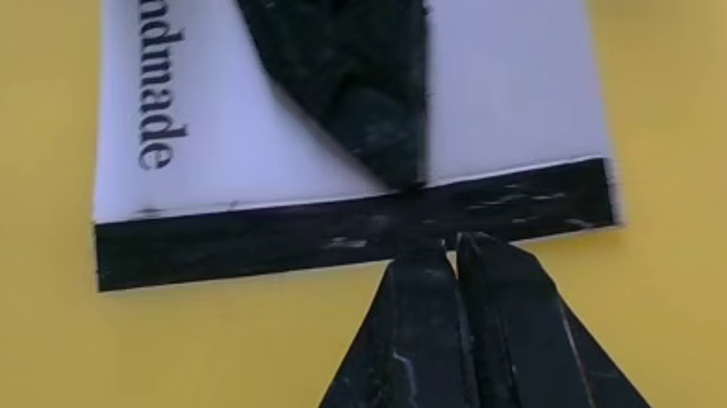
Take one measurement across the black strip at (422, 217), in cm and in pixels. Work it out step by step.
Physical span ~ 8.0 cm
Opposite edges: (99, 261), (610, 193)
Apparent span = sqrt((610 - 99)**2 + (261 - 193)**2) = 516 px
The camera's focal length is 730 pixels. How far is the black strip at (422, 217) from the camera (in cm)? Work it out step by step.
Distance from the camera = focal length * physical span / apparent span = 730 * 8.0 / 516 = 11.3 cm
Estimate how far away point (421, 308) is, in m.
0.07
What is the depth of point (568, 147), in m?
0.11
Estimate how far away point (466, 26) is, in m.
0.12
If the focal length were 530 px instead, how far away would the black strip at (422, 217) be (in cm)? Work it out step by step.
Distance from the camera = focal length * physical span / apparent span = 530 * 8.0 / 516 = 8.2 cm
